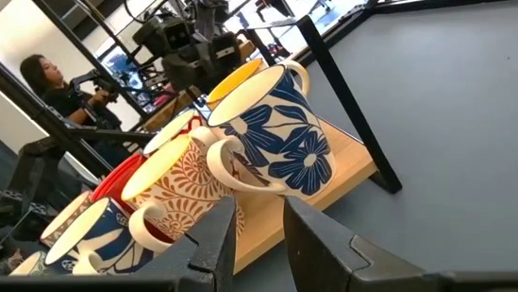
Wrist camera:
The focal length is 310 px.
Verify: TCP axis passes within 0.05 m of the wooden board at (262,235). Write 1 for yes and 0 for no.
0
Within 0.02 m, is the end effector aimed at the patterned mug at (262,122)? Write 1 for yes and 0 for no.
1
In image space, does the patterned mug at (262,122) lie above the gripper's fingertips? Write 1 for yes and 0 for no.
1
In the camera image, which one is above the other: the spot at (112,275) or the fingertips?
the fingertips
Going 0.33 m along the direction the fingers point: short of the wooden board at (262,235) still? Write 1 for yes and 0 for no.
0
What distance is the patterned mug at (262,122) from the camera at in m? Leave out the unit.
0.238
